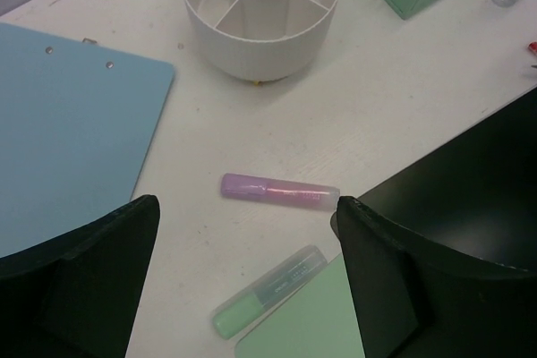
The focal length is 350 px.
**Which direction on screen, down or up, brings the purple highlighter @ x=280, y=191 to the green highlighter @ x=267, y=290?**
Down.

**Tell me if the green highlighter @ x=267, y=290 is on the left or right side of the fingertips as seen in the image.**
Right.

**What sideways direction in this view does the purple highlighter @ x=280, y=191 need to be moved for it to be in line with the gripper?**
Left.

